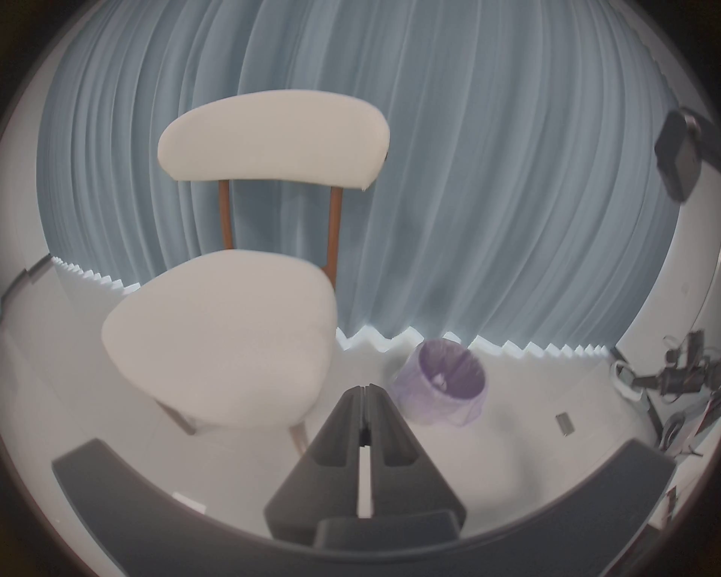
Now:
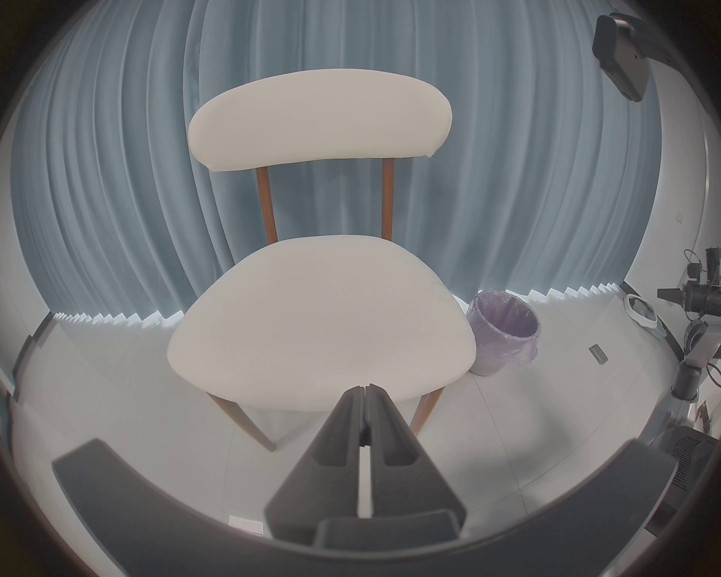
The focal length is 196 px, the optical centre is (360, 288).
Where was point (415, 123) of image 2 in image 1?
[351, 151]
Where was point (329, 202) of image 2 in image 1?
[290, 219]
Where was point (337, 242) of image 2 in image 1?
[267, 263]
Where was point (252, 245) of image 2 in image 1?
[215, 245]
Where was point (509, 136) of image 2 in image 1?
[496, 175]
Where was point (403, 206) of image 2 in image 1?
[361, 235]
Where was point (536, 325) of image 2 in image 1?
[482, 386]
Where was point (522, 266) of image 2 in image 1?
[497, 316]
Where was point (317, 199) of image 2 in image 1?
[282, 213]
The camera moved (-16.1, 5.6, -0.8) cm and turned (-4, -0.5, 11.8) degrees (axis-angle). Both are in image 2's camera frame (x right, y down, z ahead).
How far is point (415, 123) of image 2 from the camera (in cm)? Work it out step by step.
Match in image 1: (351, 151)
Lens distortion: too large to triangulate
Depth ~ 27.8 cm
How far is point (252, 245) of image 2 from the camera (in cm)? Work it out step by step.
Match in image 1: (215, 245)
Lens distortion: too large to triangulate
Depth ~ 60.2 cm
